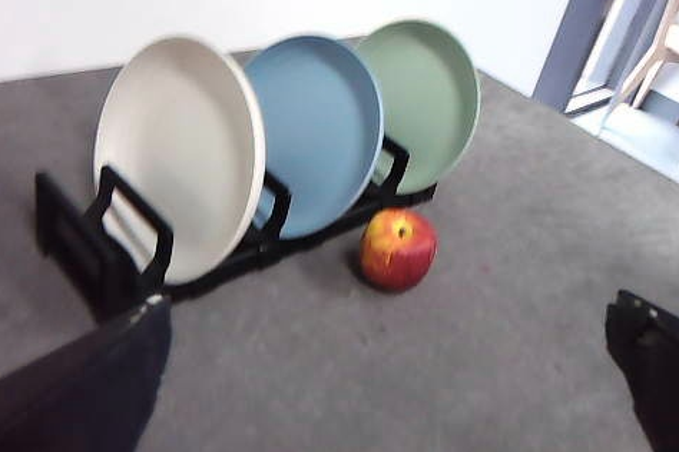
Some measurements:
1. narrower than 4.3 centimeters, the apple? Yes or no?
No
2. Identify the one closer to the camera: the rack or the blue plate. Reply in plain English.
The rack, by the look of it.
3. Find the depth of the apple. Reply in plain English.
About 59.5 centimeters from the camera.
